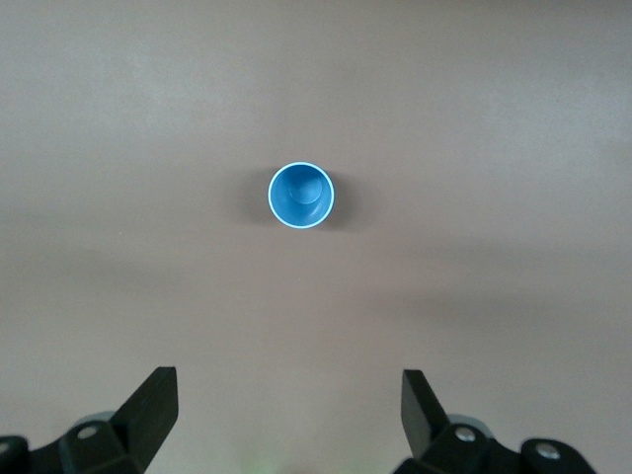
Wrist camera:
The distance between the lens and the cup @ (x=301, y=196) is 22.0 in.
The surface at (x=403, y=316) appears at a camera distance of 23.6 in.
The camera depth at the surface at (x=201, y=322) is 24.0 in.
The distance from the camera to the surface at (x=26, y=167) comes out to 21.9 in.
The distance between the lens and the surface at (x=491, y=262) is 22.7 in.
